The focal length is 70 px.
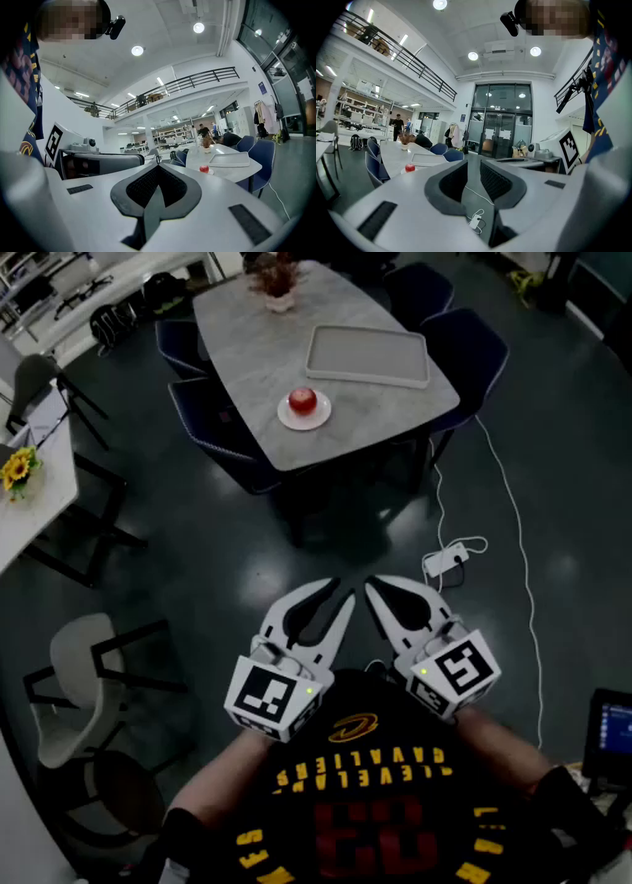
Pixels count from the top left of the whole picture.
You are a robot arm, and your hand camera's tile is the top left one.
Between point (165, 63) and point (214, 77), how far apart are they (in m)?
2.63

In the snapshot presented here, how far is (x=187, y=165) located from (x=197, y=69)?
14.742 feet

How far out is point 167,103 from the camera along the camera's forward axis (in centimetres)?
327.0

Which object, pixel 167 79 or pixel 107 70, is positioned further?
pixel 167 79

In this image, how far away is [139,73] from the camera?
12.910 ft

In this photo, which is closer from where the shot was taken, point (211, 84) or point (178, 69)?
point (211, 84)

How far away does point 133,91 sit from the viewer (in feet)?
19.77

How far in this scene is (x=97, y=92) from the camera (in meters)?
4.64

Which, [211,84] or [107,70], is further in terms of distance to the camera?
[107,70]

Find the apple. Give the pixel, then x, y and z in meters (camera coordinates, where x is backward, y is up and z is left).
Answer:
(203,169), at (-0.502, -0.342, -0.364)

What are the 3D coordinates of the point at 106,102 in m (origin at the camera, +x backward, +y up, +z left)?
(-5.436, 2.116, 4.480)

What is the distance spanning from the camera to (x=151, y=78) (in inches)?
199.57

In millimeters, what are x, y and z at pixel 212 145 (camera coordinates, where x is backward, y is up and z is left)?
(-1237, -350, -1039)

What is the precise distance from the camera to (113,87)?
4.62 m

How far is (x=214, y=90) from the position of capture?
8.337 feet

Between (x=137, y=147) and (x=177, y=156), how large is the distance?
6.60 m

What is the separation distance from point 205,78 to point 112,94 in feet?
19.98

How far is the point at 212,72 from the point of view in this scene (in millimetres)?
2689
